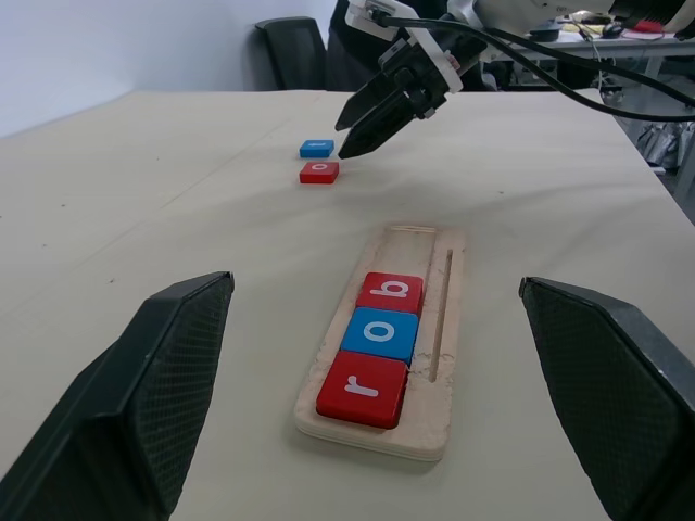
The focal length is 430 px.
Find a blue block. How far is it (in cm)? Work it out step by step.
Position in the image: (377, 331)
Edge pixels: (349, 325), (414, 340)
Apparent size = √((414 - 349)² + (340 - 325)²) = 67 px
Real size ≈ 3.0 cm
Depth = focal length · real size / apparent size = 430 · 3.0 / 67 = 19.3 cm
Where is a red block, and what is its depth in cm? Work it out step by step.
Position in the image: (363, 388)
Edge pixels: (325, 381), (402, 397)
Apparent size = √((402 - 325)² + (397 - 381)²) = 79 px
Real size ≈ 3.0 cm
Depth = focal length · real size / apparent size = 430 · 3.0 / 79 = 16.3 cm
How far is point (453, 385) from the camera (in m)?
0.180
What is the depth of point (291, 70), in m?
1.367
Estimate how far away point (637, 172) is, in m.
0.358
